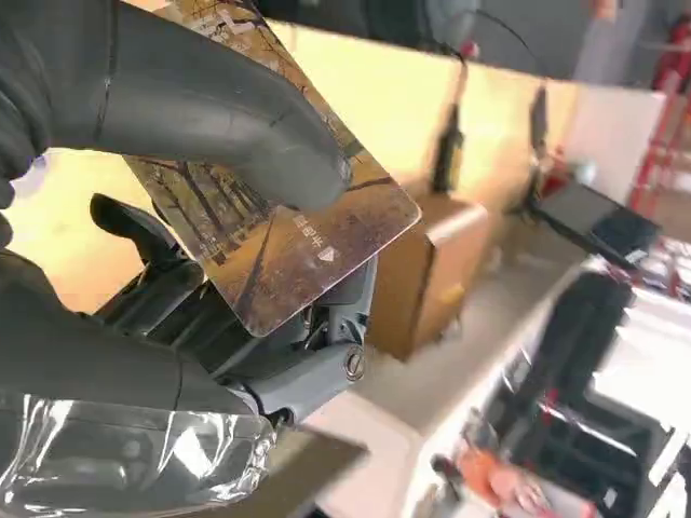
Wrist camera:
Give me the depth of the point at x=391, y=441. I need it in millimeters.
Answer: Its depth is about 515mm.
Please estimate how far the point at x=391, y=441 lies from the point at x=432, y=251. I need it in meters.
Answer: Roughly 0.264m in a straight line.
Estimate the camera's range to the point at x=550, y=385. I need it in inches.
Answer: Approximately 27.7in.
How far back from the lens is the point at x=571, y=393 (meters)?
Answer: Somewhere near 0.719m.
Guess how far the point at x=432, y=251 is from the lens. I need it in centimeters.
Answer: Maybe 65.6cm.
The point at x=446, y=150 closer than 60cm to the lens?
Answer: no
